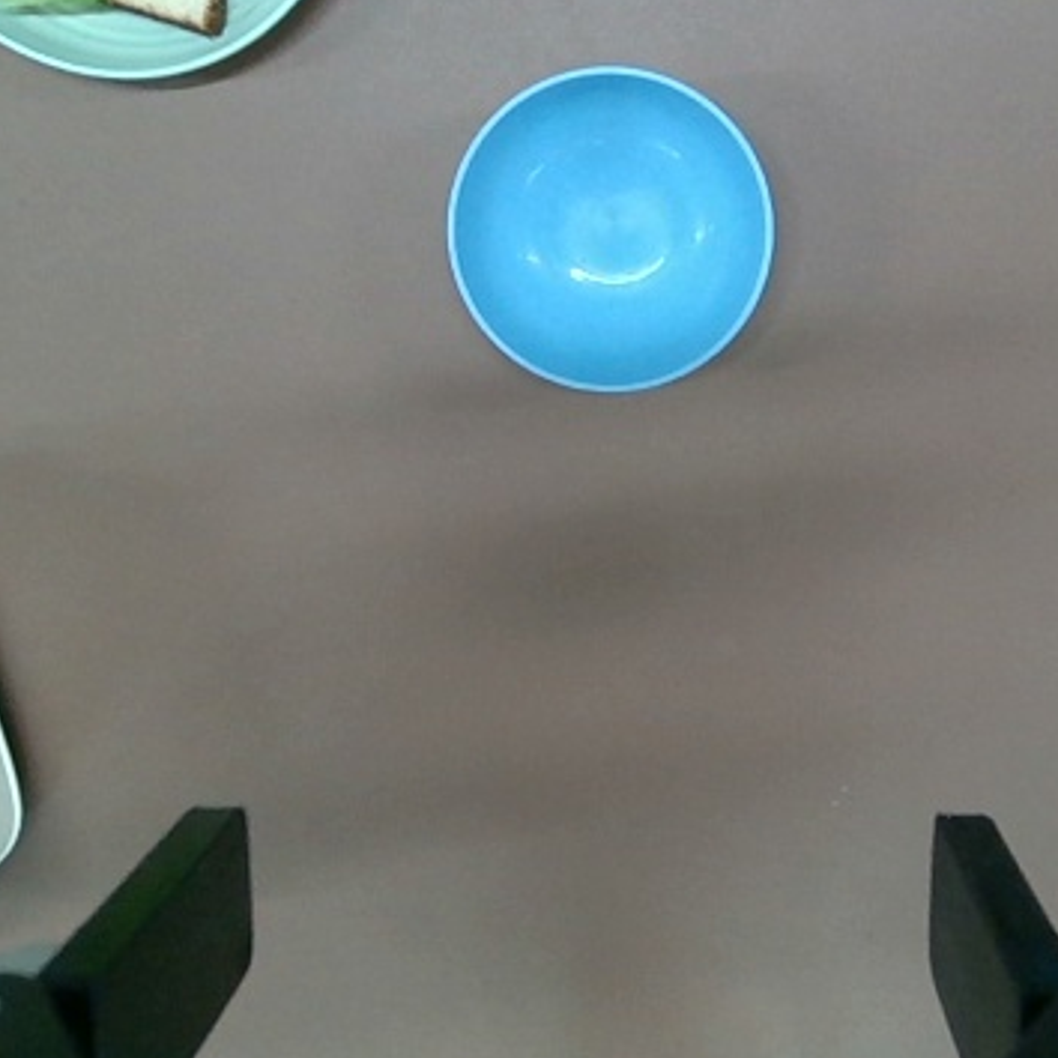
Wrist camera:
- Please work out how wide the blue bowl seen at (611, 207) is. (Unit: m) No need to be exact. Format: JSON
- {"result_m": 0.13}
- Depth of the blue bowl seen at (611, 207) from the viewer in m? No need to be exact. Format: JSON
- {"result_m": 0.51}
